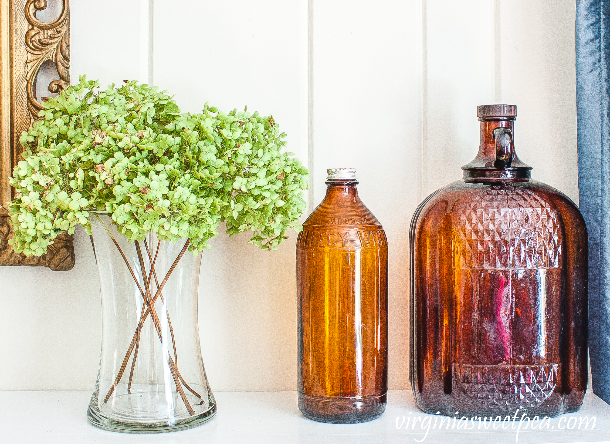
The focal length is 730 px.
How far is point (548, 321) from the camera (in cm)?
70.2
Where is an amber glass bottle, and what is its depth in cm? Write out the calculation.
Location: (498, 288)
Endpoints: (496, 105), (501, 415)
Span in pixels = sqrt((501 - 496)**2 + (415 - 105)**2) = 310 px
Physical span ~ 29.9 cm
Distance = focal length * physical span / span in pixels = 730 * 29.9 / 310 = 70.4 cm
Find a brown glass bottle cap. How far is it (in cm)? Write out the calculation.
Location: (496, 110)
Endpoints: (476, 110), (516, 110)
Span in pixels = 516 - 476 = 40 px
Physical span ~ 3.9 cm
Distance = focal length * physical span / span in pixels = 730 * 3.9 / 40 = 71.2 cm
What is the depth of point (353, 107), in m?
0.800
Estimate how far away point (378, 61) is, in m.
0.802
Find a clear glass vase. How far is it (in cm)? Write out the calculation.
Location: (147, 336)
Endpoints: (105, 213), (157, 431)
Span in pixels = sqrt((157 - 105)**2 + (431 - 213)**2) = 224 px
Physical span ~ 20.9 cm
Distance = focal length * physical span / span in pixels = 730 * 20.9 / 224 = 68.1 cm
